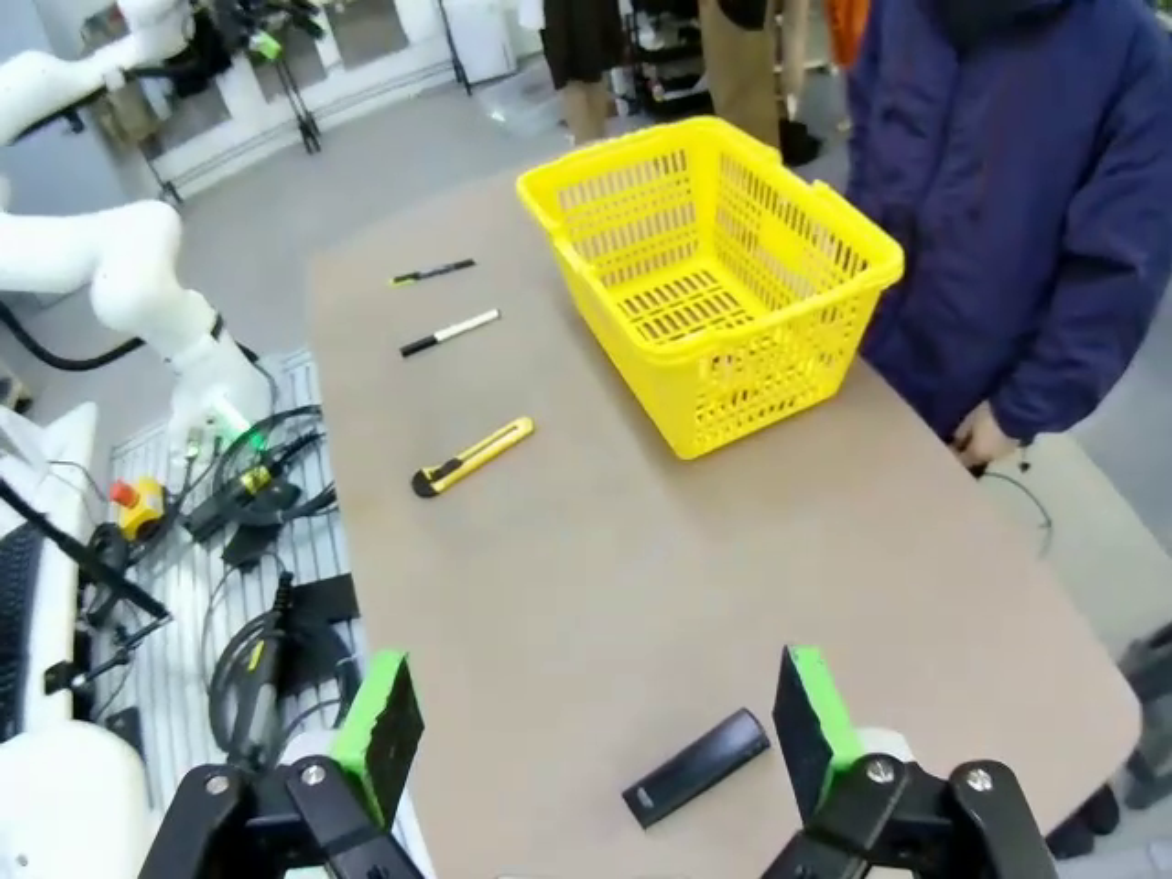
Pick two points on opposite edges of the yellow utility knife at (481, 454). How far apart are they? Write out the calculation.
Actual size ≈ 14.4 cm
Endpoints: (413, 490), (534, 427)
Size in pixels = √((534 - 413)² + (490 - 427)²) = 136 px
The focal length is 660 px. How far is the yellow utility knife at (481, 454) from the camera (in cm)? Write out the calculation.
Distance from the camera = focal length × actual size / size in pixels = 660 × 14.4 / 136 = 69.9 cm
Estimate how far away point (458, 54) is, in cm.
357.5
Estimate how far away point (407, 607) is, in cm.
60.6
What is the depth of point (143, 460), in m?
1.013
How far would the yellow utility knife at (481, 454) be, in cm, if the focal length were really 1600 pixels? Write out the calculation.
Distance from the camera = focal length × actual size / size in pixels = 1600 × 14.4 / 136 = 169.4 cm
